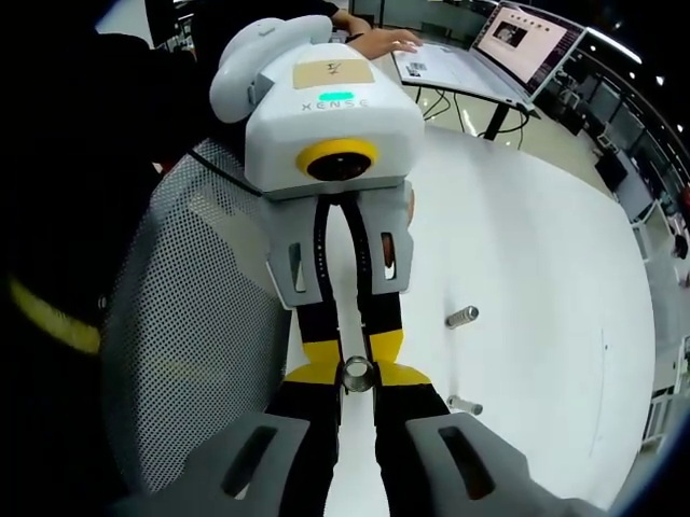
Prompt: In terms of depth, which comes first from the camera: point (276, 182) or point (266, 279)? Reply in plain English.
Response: In the depth comparison of point (276, 182) and point (266, 279), the closer one is point (276, 182).

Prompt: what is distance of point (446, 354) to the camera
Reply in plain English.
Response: Relative to the camera, point (446, 354) sits at a depth of 9.2 in.

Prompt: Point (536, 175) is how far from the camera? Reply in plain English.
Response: Measured from the camera, point (536, 175) is 14.8 in away.

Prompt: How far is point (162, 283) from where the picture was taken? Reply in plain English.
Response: Point (162, 283) lies at roughly 5.4 in from the camera.

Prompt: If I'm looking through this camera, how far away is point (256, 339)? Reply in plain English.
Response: The distance from the camera to point (256, 339) is 8.9 in.

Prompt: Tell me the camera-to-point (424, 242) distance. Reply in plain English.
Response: In camera coordinates, point (424, 242) has a depth of 11.5 in.

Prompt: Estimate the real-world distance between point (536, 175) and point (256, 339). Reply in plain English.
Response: Taking depth into account, point (536, 175) and point (256, 339) are 24.7 in apart.

